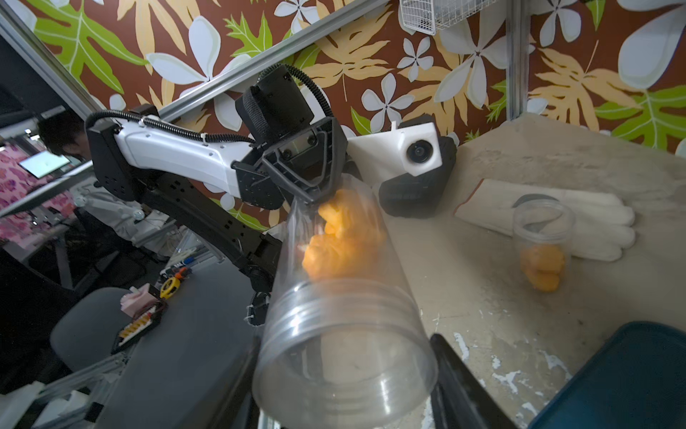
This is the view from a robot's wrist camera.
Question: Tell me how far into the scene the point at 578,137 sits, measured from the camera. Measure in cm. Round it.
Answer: 54 centimeters.

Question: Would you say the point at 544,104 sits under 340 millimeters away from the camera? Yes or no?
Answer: no

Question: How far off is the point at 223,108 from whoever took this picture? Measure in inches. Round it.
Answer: The point at 223,108 sits about 24 inches away.

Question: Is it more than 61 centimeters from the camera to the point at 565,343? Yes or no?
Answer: no

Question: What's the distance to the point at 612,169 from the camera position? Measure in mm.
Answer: The point at 612,169 sits about 452 millimeters away.

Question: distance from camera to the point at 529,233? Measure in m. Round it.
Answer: Around 0.30 meters.

